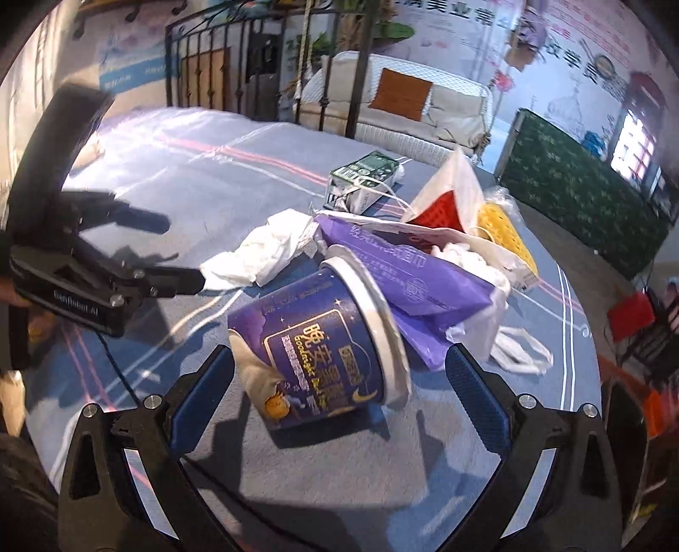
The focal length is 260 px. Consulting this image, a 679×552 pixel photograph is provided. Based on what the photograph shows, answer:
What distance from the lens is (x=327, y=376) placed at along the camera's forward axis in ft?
0.326

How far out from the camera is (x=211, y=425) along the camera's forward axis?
4.72 inches

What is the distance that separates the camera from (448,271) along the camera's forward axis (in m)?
0.153

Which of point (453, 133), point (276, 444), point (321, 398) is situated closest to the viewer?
point (321, 398)

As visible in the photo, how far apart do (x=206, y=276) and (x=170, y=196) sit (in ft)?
0.606

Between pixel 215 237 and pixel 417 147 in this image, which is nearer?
pixel 215 237

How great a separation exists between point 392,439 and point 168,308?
0.606ft

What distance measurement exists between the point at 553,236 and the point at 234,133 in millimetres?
1977

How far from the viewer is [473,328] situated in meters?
0.146

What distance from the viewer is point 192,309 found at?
0.577 feet

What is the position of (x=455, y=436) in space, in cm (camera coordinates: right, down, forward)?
(7.4, 10.6, 13.6)

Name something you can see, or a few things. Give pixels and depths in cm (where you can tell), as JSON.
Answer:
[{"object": "purple tub", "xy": [323, 344], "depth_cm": 10.0}, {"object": "black bin", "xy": [624, 429]}]

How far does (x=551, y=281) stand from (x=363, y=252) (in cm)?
27.4

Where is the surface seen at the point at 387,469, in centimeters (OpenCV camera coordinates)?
(2.6, 11.2, 11.9)

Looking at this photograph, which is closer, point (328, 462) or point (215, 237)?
point (328, 462)

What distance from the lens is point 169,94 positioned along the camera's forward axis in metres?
1.049

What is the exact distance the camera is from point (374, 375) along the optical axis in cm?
10.4

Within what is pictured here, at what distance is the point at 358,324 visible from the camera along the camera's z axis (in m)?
0.103
